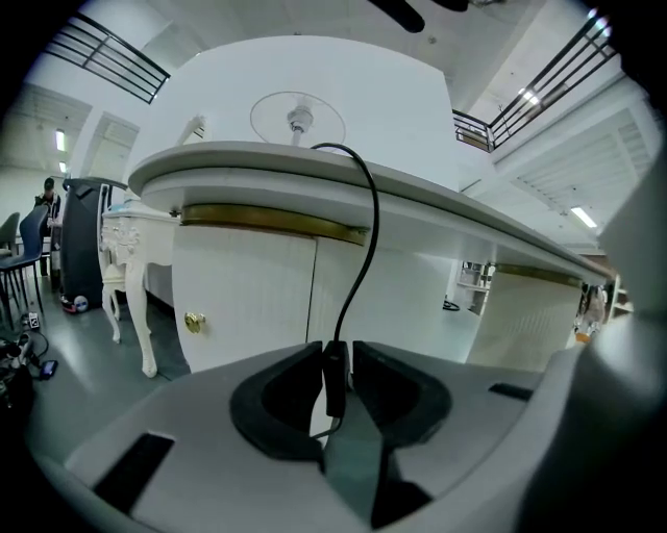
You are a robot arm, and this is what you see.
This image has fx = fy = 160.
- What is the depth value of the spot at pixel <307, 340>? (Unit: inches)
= 8.2
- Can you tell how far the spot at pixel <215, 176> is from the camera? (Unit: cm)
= 9.5
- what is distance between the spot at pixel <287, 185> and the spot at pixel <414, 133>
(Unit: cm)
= 86.8
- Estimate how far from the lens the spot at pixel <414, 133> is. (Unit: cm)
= 59.0
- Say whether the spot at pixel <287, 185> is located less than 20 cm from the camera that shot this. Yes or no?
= Yes.
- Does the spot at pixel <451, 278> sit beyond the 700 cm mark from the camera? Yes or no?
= No.
